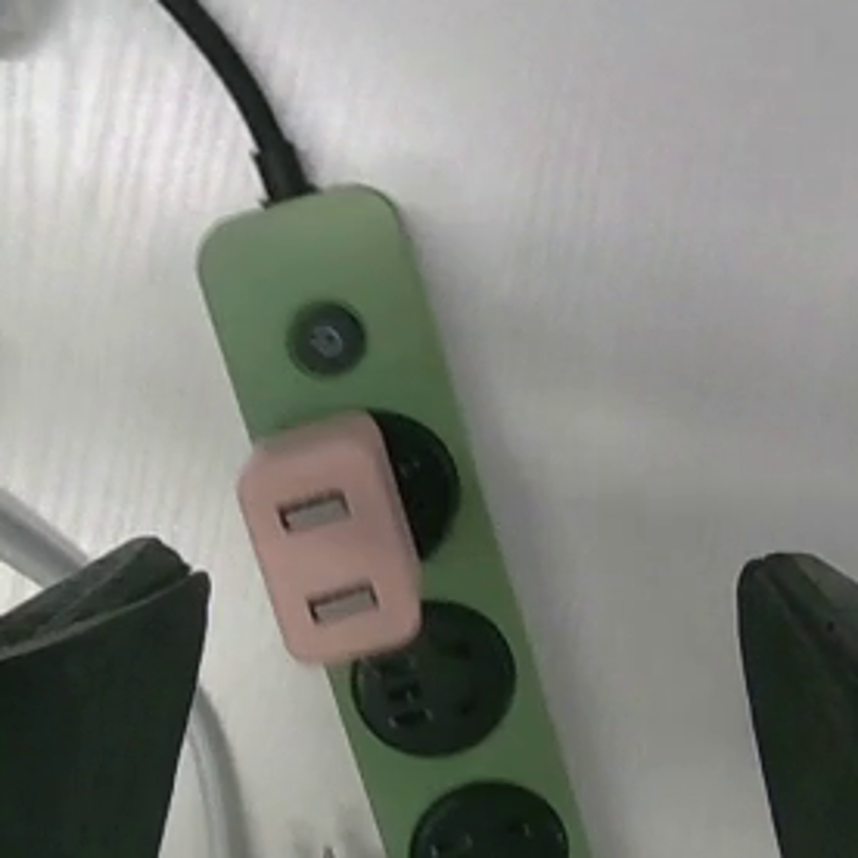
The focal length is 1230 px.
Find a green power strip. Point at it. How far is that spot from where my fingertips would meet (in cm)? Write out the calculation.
Where the fingertips would meet: pixel (469, 570), depth ≈ 14.9 cm
Green power strip: pixel (315, 287), depth ≈ 26.2 cm
Forward = object depth - fingertip depth = 26.2 - 14.9 = 11.3 cm
Right of the fingertips ≈ -3.5 cm
Down from the fingertips ≈ -4.6 cm
Distance = √(forward² + right² + down²) = √(11.3² + (-3.5)² + (-4.6)²) = 12.7 cm
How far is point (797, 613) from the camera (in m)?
0.123
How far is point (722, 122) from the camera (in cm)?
29.1
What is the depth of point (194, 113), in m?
0.282
